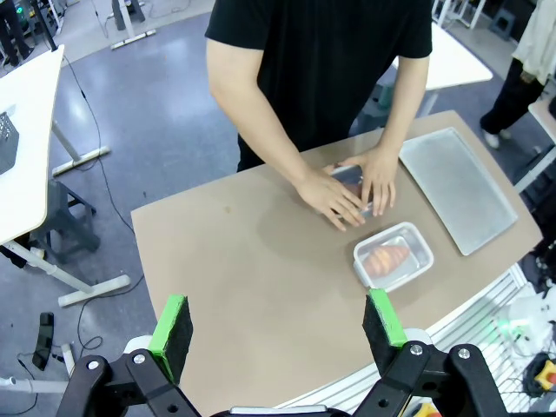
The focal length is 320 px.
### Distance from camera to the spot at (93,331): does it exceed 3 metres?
No

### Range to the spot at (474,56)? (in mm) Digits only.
2830

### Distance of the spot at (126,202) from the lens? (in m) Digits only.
1.807

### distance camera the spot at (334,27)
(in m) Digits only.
0.553

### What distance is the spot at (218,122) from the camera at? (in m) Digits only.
2.125

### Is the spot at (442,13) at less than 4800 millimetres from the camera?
Yes

